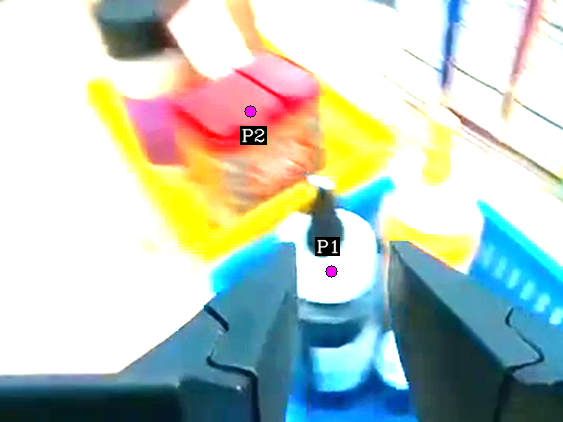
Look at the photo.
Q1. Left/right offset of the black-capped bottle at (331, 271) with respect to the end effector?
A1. left by 0.003 m

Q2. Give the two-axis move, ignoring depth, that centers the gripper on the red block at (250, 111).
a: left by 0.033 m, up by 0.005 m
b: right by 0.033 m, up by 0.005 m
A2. a

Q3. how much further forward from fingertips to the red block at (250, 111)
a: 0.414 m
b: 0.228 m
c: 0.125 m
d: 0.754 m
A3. c

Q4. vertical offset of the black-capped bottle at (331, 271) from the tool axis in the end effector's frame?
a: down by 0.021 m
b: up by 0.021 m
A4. a

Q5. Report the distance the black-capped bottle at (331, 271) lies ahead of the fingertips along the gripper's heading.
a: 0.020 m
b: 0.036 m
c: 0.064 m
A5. b

